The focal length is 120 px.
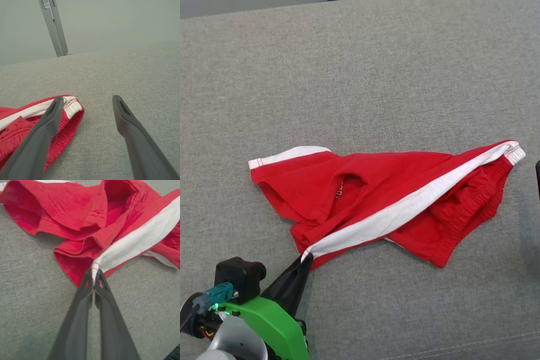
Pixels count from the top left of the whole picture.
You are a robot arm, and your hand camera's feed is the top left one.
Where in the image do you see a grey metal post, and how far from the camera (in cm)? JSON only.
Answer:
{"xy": [53, 27], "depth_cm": 60.5}

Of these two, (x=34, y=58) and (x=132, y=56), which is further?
(x=34, y=58)

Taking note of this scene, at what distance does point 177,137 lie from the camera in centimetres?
16.0

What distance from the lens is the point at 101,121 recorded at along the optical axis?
0.617ft

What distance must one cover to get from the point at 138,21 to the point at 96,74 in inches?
19.64

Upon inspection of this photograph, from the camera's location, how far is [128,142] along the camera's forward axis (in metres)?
0.075

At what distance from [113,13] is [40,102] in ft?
1.947

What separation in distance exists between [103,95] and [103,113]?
4.0 cm

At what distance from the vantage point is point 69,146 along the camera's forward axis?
16.7cm

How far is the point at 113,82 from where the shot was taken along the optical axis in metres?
0.251

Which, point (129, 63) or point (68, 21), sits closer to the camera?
point (129, 63)

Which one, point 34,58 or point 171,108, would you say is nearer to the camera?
point 171,108

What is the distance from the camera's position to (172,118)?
0.180 m

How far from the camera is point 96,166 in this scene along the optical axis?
147 mm

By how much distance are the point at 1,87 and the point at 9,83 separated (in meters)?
0.018

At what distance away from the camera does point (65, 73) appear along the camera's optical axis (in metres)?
0.298

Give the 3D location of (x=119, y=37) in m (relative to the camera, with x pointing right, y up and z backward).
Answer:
(0.154, 0.276, -0.657)

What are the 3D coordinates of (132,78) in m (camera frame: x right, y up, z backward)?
(0.085, 0.023, -0.254)
